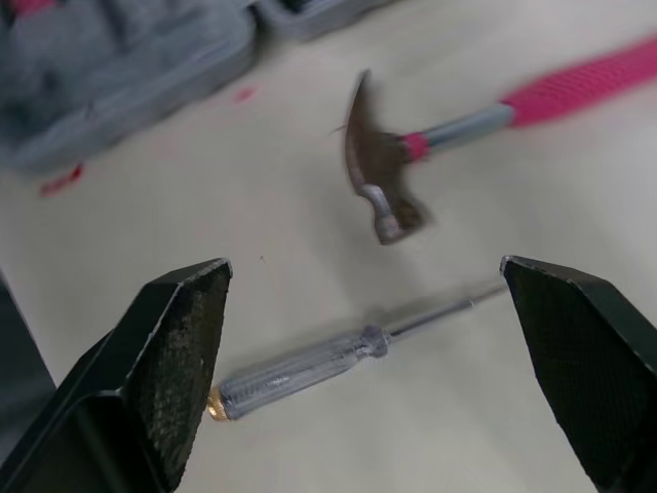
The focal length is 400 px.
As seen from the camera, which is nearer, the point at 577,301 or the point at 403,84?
the point at 577,301

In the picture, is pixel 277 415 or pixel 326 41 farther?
pixel 326 41

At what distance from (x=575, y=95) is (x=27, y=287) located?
243 millimetres

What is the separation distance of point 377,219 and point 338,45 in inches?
3.35

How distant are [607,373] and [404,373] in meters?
0.095

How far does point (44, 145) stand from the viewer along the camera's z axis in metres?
0.154

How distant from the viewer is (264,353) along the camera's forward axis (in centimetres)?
15.5

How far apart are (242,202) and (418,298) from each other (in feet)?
0.269

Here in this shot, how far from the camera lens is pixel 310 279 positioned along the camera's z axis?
0.162 m

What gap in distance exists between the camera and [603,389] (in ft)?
0.212

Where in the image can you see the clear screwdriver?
(329, 357)

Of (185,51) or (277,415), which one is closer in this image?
(277,415)

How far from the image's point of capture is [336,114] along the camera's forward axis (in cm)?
17.8

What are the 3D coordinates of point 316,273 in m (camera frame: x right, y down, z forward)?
(-0.004, 0.011, 0.163)

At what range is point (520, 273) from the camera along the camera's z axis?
0.302 ft

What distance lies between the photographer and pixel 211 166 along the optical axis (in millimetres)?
171

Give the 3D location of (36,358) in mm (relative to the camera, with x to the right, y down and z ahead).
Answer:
(-112, 44, 153)

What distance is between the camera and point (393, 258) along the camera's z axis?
0.541 ft
